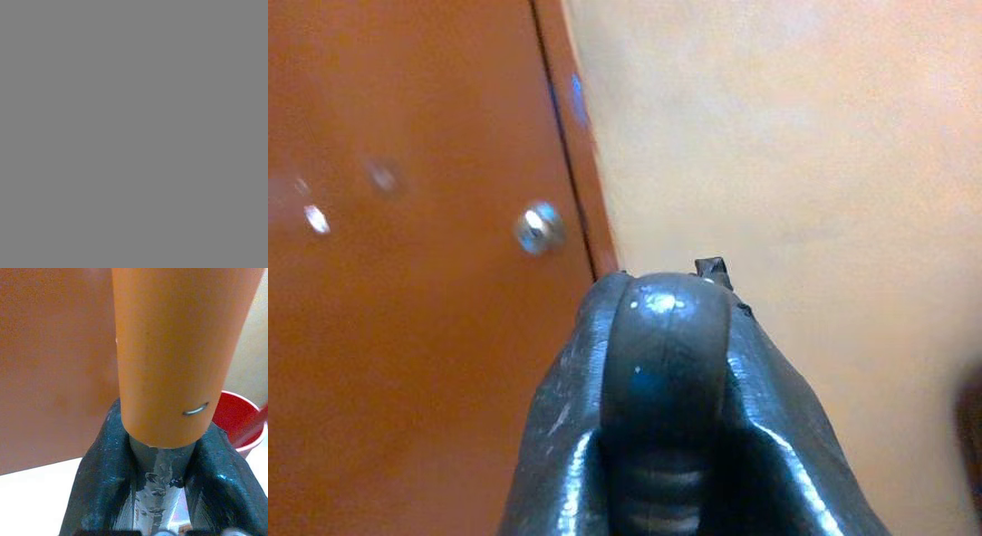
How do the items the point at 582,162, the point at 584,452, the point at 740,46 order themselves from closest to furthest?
the point at 584,452 < the point at 740,46 < the point at 582,162

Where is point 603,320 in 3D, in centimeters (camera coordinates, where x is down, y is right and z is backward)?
(0.9, -0.4, -7.1)

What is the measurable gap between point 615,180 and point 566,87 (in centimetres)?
13.2

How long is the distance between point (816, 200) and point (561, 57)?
0.36m

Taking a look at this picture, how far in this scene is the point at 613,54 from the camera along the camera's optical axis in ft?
1.87

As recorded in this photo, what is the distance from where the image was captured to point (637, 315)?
0.06 meters

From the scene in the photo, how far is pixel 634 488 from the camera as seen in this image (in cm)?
6.0

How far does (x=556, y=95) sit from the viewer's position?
1.908 ft

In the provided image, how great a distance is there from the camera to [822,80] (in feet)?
1.70

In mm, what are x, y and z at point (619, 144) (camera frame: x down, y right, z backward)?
(-152, -11, -593)

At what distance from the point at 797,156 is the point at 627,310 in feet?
1.78

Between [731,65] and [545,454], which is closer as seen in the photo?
[545,454]

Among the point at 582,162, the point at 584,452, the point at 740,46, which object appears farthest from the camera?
the point at 582,162

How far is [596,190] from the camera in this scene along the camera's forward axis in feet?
1.98

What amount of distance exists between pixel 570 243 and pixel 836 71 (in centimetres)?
38.3

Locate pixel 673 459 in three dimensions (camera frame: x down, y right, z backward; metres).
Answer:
(0.026, 0.006, -0.060)

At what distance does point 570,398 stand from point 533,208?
1.881 ft

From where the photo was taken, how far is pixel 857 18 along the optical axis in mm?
499

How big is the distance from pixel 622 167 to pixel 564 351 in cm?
54.3

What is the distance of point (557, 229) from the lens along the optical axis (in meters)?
0.62

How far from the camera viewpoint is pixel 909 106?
0.51 m

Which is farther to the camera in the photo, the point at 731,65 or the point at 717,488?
the point at 731,65

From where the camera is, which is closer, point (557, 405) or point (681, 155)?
point (557, 405)
